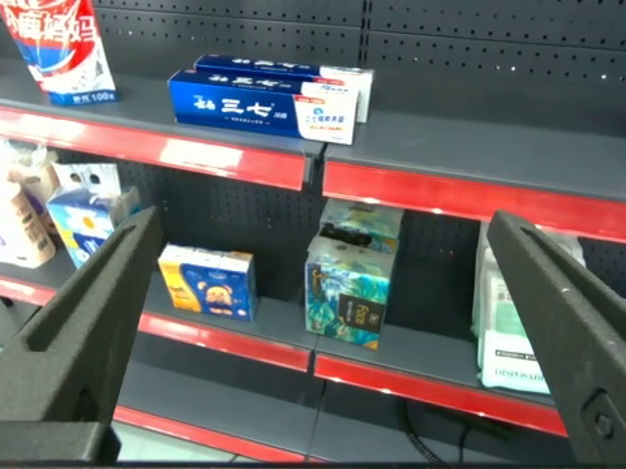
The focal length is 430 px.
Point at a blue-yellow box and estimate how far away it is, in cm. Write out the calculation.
Position in the image: (209, 283)
Edge pixels: (164, 277), (254, 288)
Span in pixels = √((254 − 164)² + (288 − 277)²) = 91 px
Actual span ≈ 16.2 cm
Depth = focal length × actual span / span in pixels = 430 × 16.2 / 91 = 76.5 cm
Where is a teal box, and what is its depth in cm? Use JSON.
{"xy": [351, 282], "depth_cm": 65.9}
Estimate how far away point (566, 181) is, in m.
0.451
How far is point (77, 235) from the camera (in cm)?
78.3
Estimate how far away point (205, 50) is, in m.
0.725
